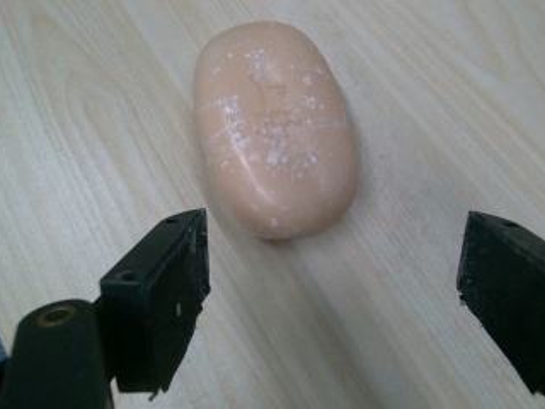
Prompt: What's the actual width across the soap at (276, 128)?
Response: 57 millimetres

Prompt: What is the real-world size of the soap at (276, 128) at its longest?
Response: 89 millimetres

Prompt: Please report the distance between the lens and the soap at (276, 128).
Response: 135 millimetres

